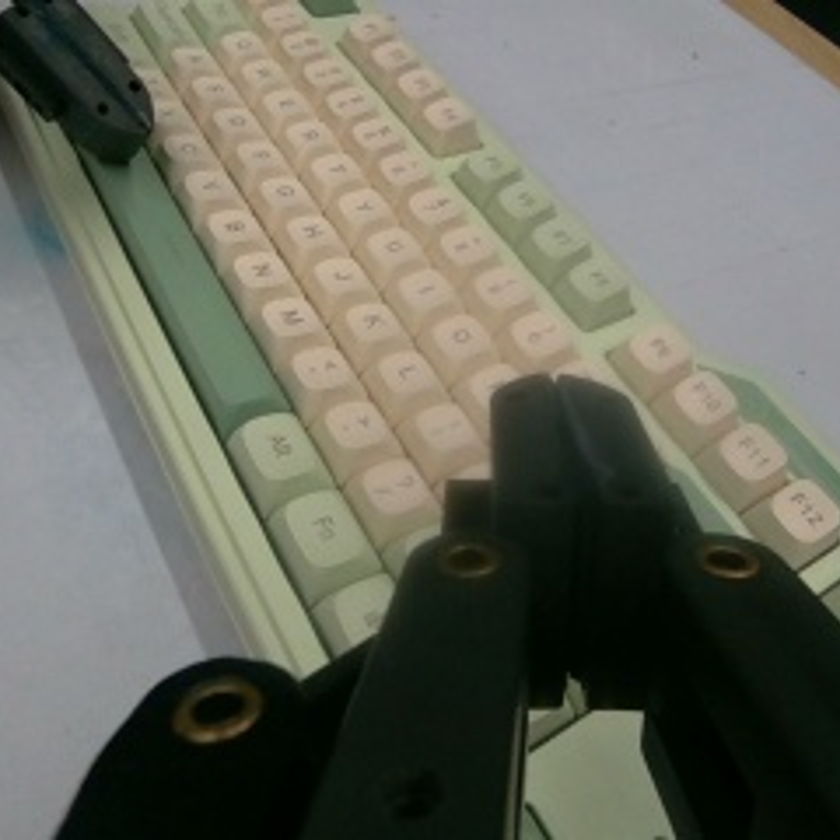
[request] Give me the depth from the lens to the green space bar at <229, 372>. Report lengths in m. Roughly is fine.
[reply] about 0.18 meters
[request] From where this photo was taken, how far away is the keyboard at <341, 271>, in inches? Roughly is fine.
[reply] about 8 inches
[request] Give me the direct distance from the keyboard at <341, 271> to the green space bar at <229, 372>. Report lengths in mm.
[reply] about 45 millimeters
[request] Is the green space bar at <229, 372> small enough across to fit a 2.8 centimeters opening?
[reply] yes
